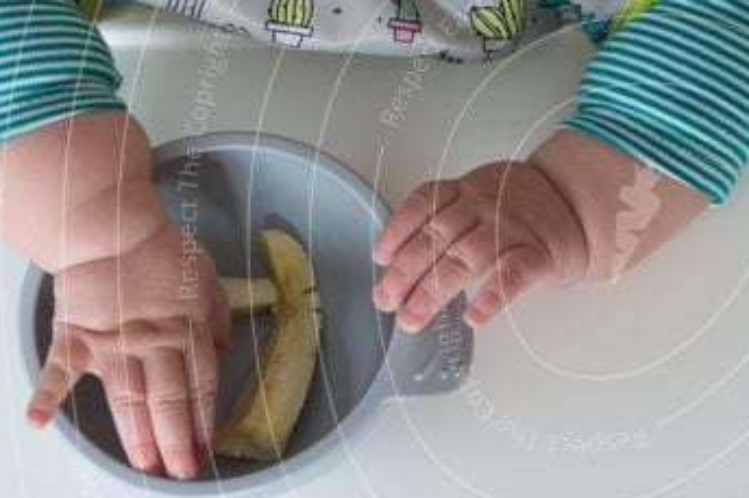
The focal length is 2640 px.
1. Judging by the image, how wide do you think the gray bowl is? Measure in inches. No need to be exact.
Roughly 5in
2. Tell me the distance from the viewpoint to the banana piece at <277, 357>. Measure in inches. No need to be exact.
Roughly 32in
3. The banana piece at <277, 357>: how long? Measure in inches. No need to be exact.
Roughly 3in
